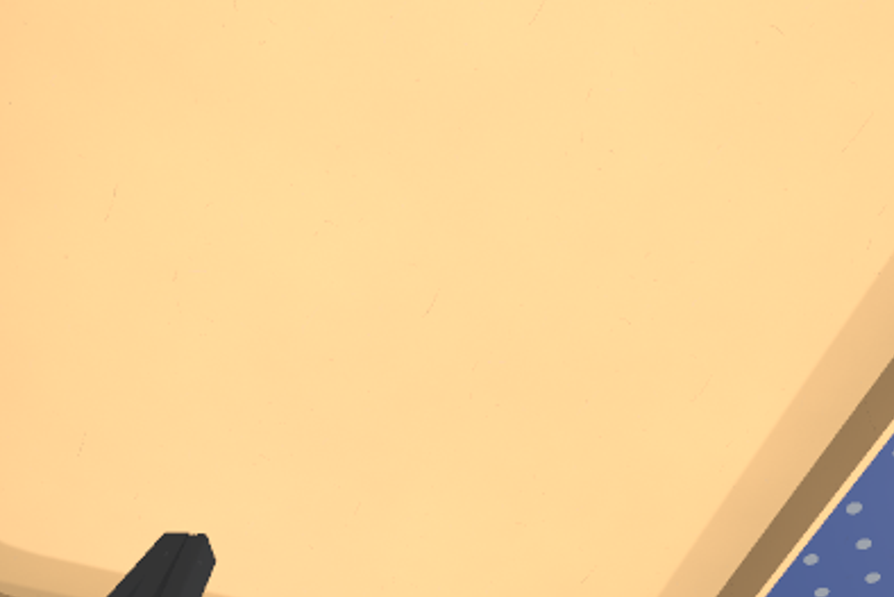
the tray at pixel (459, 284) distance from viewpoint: 184 mm
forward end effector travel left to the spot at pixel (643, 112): 84 mm
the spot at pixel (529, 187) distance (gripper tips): 85 mm
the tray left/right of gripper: left
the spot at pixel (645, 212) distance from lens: 176 mm
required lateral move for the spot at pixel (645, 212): right
